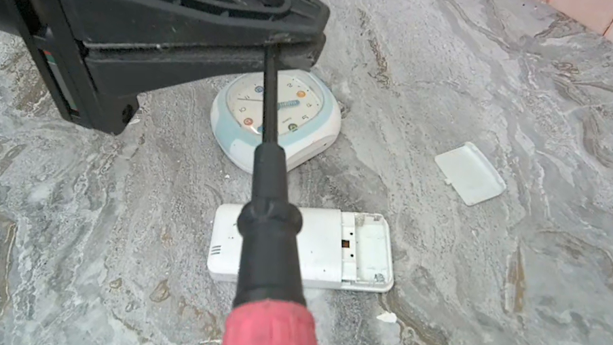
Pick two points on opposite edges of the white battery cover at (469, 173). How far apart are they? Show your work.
Physical size ~ 4.7 cm
Edges: (453, 149), (488, 199)
Size in pixels = sqrt((488 - 453)**2 + (199 - 149)**2) = 61 px
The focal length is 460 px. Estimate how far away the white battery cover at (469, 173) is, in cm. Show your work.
Distance = focal length * physical size / size in pixels = 460 * 4.7 / 61 = 35.4 cm
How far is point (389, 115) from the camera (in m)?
0.417
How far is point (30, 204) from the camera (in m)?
0.372
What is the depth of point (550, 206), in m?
0.352
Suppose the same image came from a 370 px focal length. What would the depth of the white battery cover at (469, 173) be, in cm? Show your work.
Distance = focal length * physical size / size in pixels = 370 * 4.7 / 61 = 28.5 cm
